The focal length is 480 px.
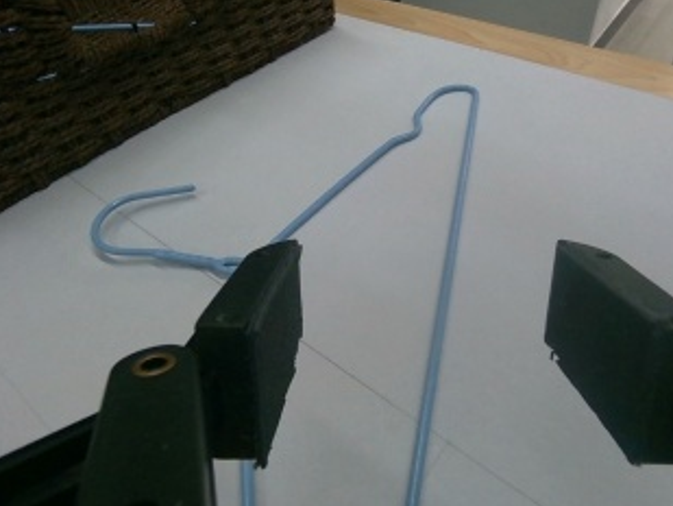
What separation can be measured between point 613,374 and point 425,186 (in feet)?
0.696

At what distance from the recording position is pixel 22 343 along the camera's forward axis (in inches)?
9.33

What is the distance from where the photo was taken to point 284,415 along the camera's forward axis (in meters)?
0.195

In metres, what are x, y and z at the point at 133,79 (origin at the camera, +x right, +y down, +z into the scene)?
(-0.136, -0.118, 0.335)

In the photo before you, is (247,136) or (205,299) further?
(247,136)

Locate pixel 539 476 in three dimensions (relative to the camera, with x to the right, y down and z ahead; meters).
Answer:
(0.074, 0.081, 0.165)

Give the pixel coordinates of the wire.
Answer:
(456, 210)

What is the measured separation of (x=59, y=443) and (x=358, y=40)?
1.376ft

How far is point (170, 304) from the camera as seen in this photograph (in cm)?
24.2

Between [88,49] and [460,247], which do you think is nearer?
[460,247]

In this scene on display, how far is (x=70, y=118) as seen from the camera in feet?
1.033

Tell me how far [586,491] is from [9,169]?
34.2 centimetres

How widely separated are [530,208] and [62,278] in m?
0.256

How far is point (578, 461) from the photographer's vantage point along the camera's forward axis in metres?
0.166

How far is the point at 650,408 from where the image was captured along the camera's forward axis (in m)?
0.068

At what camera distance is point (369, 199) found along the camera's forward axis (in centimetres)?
27.7

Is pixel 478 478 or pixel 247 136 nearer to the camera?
pixel 478 478

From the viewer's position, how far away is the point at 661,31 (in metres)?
1.693
